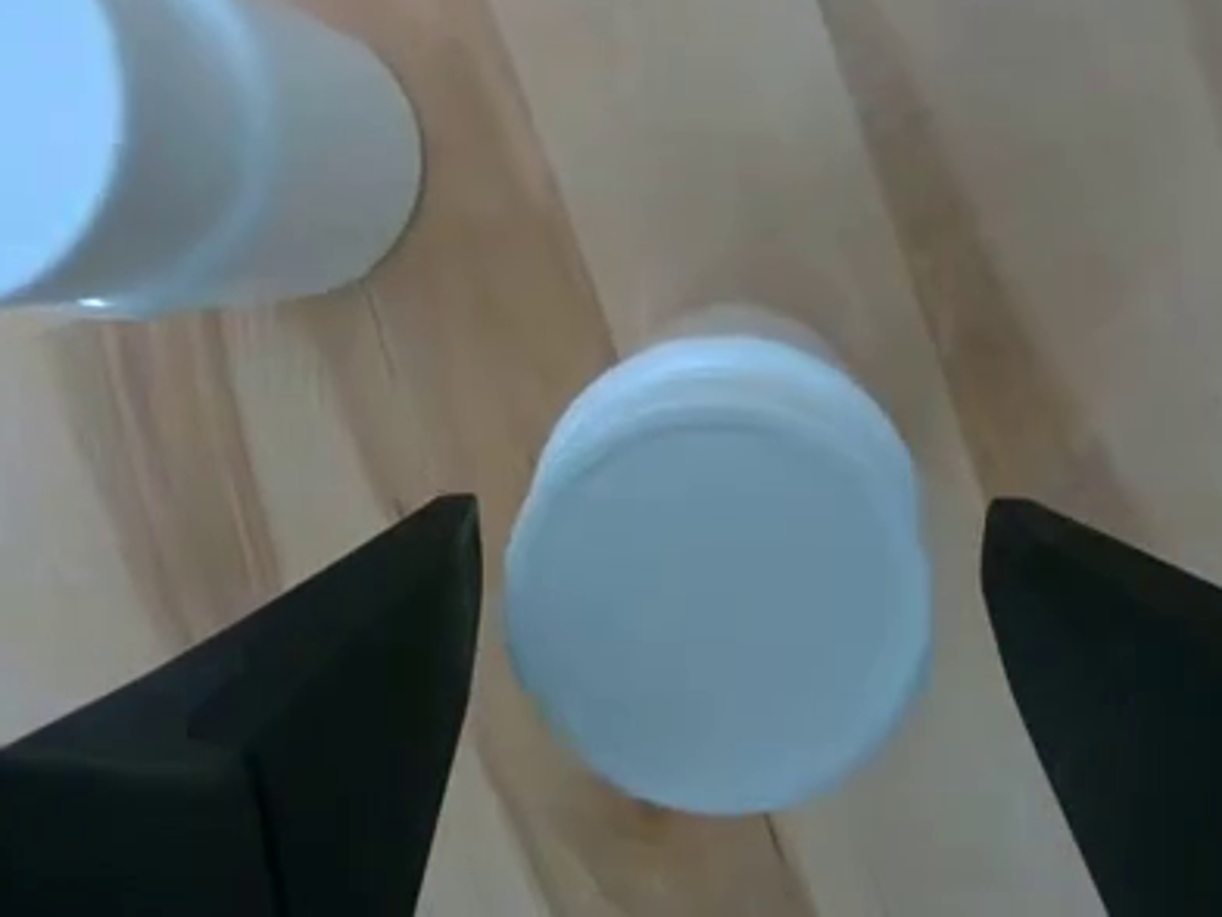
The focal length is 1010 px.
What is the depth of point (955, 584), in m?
0.152
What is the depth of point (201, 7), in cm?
9.6
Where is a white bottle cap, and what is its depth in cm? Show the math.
Location: (715, 559)
Edges: (509, 575), (930, 575)
Apparent span = 930 - 509 = 421 px
True span ≈ 3.4 cm
Depth = focal length · true span / apparent span = 1010 · 3.4 / 421 = 8.2 cm
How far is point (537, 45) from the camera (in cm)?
14.8
